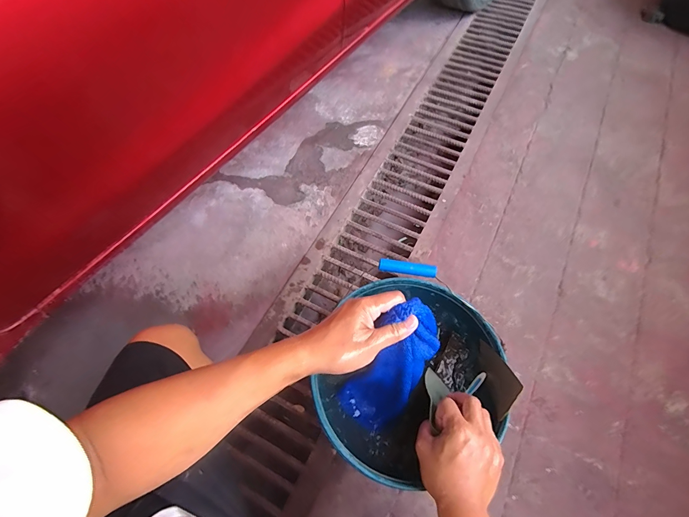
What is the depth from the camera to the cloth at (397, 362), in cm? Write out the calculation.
Edges: (425, 305), (357, 423)
Physical span across the line of sight ≈ 19.6 cm
Apparent span = √((425 − 357)² + (423 − 305)²) = 136 px
Focal length ≈ 330 px
Distance from the camera = focal length × physical span / apparent span = 330 × 19.6 / 136 = 47.6 cm
